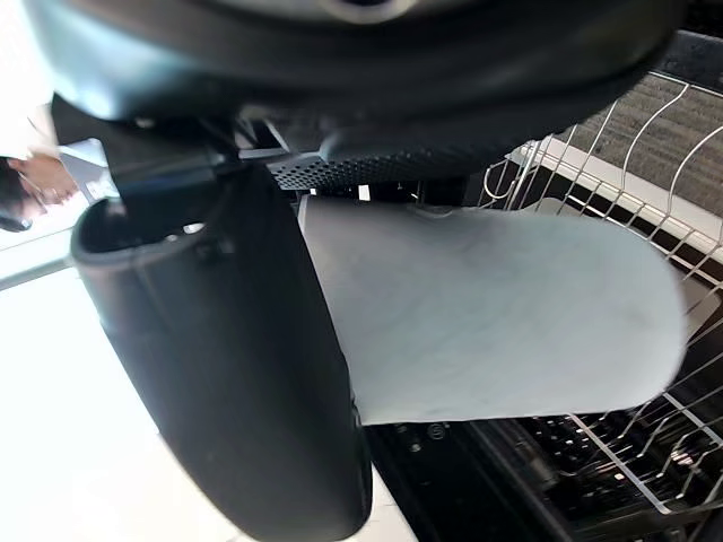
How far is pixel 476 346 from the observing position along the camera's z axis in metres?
0.084

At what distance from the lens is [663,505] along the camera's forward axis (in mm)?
311

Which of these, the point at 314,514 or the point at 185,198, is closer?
the point at 185,198

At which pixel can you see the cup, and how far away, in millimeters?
[497,317], 84 millimeters

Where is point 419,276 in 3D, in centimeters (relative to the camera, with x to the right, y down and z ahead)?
(1.3, 0.0, 8.3)

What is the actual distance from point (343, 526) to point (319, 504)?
0.034ft

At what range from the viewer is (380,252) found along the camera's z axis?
84 mm

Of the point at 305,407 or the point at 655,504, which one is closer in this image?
the point at 305,407

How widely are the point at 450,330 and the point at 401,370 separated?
0.050 ft

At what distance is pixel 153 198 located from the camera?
0.158 ft

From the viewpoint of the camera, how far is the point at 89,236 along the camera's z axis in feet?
0.152

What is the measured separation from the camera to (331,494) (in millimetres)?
71

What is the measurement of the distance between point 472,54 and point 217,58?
0.102 feet

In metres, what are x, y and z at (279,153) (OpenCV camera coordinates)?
(-0.017, -0.024, 0.067)

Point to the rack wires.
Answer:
[616, 140]

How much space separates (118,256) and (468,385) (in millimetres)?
76

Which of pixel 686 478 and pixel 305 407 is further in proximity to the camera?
pixel 686 478

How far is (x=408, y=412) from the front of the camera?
8.4 centimetres

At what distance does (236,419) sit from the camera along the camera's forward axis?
57 millimetres
